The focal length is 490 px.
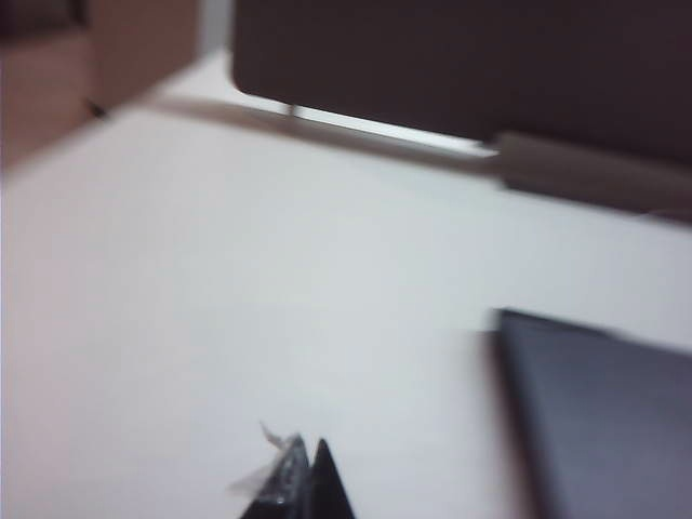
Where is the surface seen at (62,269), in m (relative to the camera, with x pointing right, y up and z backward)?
(-0.210, -0.006, -0.354)

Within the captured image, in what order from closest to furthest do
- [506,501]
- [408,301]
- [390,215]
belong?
[506,501] < [408,301] < [390,215]

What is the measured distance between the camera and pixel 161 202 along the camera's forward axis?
46.4cm

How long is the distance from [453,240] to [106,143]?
40.0 cm

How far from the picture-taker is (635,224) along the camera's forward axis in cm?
67.0

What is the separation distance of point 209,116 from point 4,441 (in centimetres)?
55.3

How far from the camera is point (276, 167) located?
59.4cm

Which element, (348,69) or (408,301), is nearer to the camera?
(408,301)

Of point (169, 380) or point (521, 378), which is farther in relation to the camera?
point (521, 378)

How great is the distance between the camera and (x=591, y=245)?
0.578 metres

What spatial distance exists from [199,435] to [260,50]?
24.08 inches

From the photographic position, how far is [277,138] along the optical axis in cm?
67.8

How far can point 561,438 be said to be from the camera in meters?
0.286

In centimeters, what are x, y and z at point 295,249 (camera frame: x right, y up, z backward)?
(-5.4, 1.1, -44.1)

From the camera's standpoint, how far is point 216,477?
24.2cm

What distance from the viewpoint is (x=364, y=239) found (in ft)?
1.585

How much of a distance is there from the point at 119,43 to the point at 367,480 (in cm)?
184.4
